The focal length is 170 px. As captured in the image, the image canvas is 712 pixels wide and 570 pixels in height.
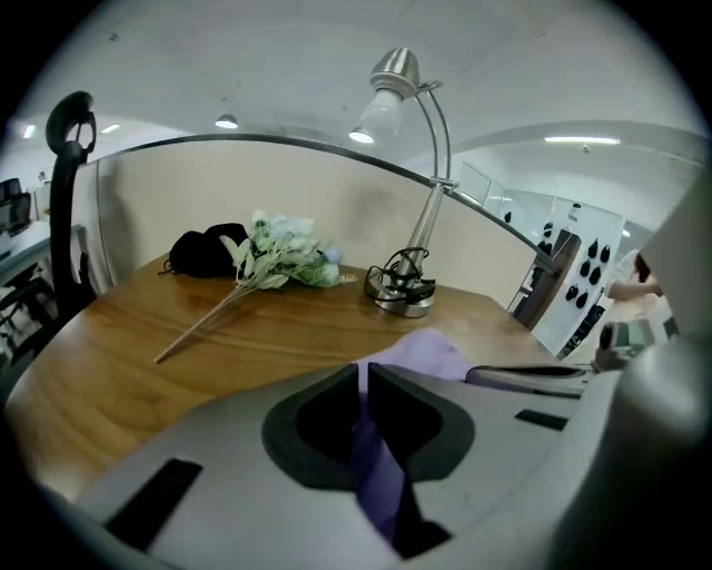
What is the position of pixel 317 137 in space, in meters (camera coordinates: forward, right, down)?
(3.855, -1.223, -4.157)

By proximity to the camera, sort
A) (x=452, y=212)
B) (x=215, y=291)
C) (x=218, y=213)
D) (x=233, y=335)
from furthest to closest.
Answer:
(x=452, y=212) → (x=218, y=213) → (x=215, y=291) → (x=233, y=335)

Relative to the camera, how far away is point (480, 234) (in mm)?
446

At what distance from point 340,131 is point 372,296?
5.406 meters

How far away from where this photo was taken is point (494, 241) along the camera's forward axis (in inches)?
18.26

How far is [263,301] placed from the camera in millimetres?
229

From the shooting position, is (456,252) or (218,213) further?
(456,252)

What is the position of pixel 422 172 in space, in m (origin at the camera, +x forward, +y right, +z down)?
(3.069, 1.311, -2.341)

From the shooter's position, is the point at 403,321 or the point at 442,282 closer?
the point at 403,321

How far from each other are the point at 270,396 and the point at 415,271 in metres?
0.294

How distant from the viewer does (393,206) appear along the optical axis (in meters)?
0.382

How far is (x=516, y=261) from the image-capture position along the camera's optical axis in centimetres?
51.8

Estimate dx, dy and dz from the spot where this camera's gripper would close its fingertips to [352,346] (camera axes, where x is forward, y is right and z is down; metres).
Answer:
(0.095, -0.018, 0.029)

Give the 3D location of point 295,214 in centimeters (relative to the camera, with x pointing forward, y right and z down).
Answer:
(35.6, -14.9, -15.6)

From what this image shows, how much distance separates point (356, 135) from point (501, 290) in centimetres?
391.2

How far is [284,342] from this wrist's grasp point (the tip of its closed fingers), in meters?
0.121

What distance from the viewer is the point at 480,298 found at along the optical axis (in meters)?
0.511

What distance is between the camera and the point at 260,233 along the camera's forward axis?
0.258 metres

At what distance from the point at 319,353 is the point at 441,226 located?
427mm

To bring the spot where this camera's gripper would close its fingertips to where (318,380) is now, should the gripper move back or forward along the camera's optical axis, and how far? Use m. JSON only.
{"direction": "back", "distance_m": 0.029}

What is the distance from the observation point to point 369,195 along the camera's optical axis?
0.363 meters

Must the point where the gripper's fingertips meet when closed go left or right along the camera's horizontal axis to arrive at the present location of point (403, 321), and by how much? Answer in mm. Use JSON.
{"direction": "right", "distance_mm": 68}

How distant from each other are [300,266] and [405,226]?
11.12 inches

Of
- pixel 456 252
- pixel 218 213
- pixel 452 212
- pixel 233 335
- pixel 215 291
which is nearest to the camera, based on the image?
pixel 233 335

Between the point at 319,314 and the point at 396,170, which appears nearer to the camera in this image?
the point at 319,314

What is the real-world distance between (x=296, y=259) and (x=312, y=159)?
238mm

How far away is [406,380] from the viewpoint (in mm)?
79
